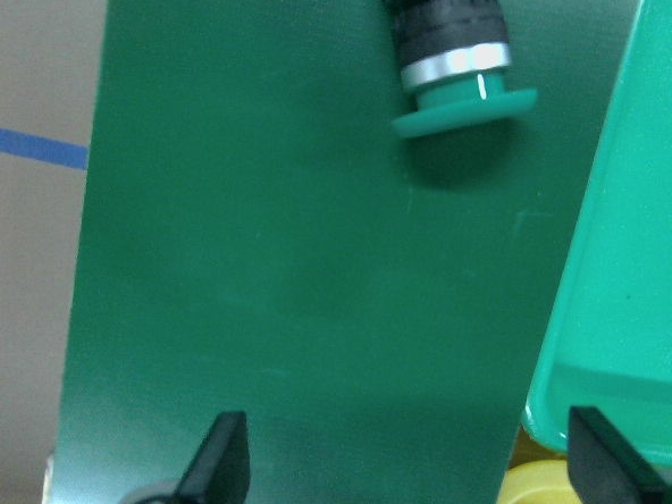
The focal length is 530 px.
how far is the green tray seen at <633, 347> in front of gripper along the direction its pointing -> 8.7 cm
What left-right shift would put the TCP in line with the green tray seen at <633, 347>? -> Right 11.4 cm
